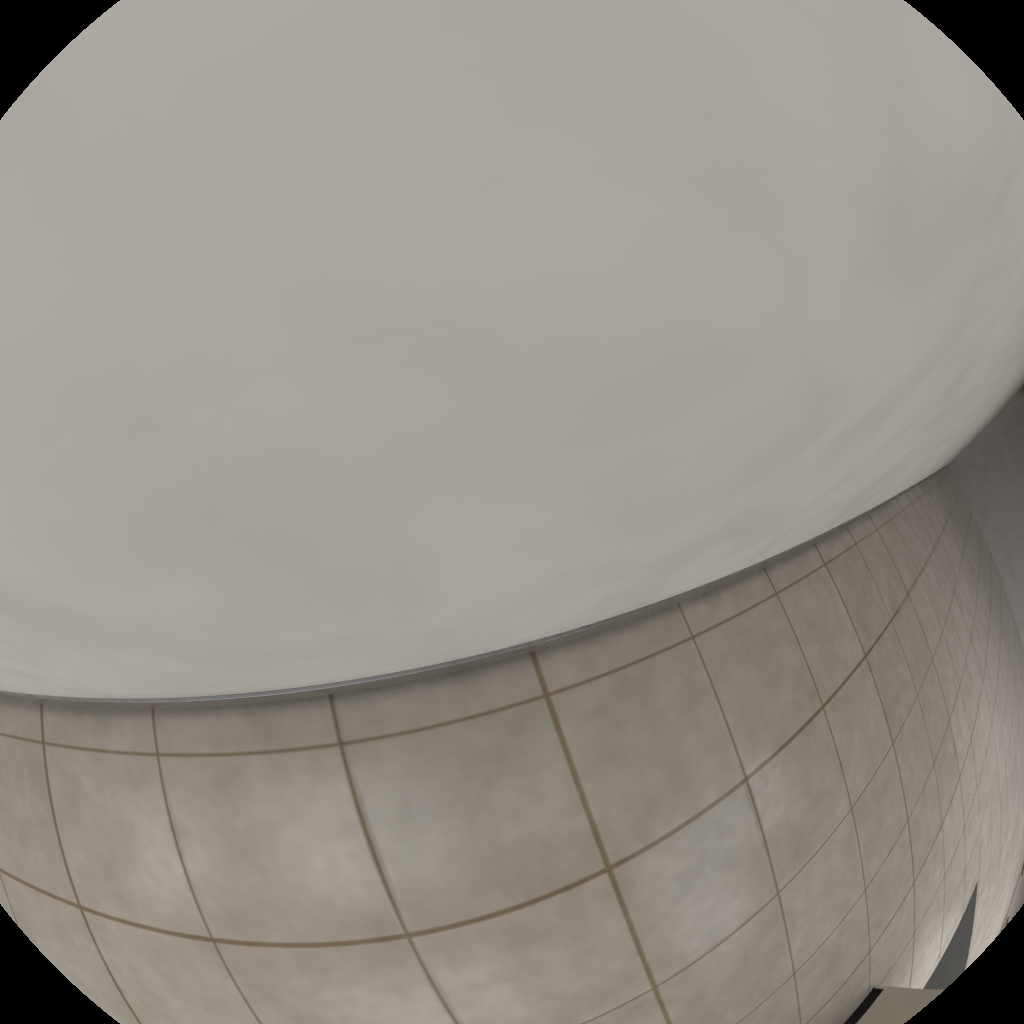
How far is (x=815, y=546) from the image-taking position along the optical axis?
1.737 m

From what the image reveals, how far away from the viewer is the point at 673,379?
25.8 centimetres

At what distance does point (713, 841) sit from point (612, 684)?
71.2 centimetres

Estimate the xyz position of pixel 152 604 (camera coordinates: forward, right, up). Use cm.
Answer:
(28.5, -39.0, -10.0)

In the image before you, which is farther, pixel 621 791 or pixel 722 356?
pixel 621 791

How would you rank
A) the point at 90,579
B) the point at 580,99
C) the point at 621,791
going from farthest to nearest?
the point at 621,791 → the point at 90,579 → the point at 580,99

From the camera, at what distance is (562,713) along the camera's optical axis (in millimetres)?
1021

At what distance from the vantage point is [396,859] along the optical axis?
68.6 centimetres

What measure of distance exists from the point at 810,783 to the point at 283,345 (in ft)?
6.480

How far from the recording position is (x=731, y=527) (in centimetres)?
68.8

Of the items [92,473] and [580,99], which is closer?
[580,99]

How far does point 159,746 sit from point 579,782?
1235 mm

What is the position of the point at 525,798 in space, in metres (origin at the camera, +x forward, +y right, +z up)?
(0.860, 0.037, -0.780)

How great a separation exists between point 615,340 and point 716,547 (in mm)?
727

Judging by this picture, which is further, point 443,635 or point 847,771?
point 847,771

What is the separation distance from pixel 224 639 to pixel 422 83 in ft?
1.961

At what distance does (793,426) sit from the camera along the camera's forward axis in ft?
1.279

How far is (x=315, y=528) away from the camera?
0.917 feet

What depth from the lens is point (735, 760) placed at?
39.90 inches

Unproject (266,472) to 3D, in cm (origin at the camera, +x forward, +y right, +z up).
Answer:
(21.2, -15.5, 2.5)

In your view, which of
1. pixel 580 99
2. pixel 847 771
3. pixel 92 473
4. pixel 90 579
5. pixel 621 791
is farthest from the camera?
pixel 847 771

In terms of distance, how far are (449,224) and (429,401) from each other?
0.103 m

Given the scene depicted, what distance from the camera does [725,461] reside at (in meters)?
0.410
